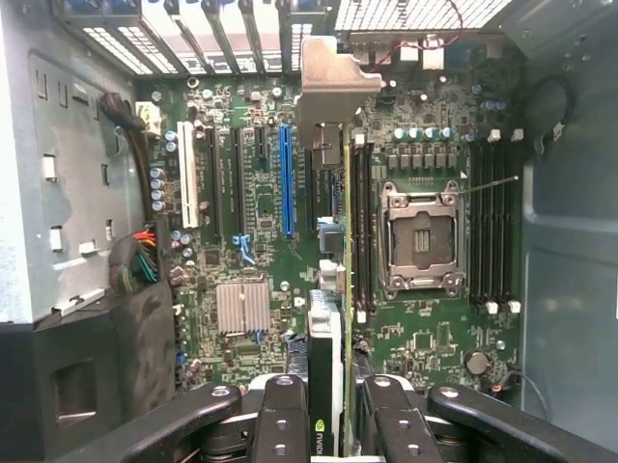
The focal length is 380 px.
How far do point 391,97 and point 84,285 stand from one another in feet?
0.88

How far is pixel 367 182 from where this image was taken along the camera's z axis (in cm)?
32.4

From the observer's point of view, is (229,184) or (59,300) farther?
(229,184)

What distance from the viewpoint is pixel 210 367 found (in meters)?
0.34

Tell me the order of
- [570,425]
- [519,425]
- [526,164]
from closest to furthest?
[519,425] → [570,425] → [526,164]

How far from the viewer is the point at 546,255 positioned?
30.7 cm

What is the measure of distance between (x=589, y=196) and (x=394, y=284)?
156mm

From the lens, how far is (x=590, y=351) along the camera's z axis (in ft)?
0.86

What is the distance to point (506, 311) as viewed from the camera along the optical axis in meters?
0.33

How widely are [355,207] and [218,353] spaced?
0.577ft

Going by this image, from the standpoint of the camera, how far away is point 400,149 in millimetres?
324

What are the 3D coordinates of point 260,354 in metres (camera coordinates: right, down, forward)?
(-0.043, 0.105, 0.337)

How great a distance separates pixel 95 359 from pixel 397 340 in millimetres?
241

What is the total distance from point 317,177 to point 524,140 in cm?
18.2

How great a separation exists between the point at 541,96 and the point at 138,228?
34.2 cm

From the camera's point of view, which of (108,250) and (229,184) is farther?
(229,184)

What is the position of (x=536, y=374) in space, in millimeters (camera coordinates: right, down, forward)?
(196, 119, 323)

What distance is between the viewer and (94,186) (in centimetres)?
24.7

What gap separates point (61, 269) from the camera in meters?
0.21

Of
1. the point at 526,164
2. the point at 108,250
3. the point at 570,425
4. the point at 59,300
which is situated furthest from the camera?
the point at 526,164

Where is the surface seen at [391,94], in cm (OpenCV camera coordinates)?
(7.0, -12.0, 32.0)

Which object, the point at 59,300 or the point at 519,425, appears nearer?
the point at 519,425

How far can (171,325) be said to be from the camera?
303 millimetres
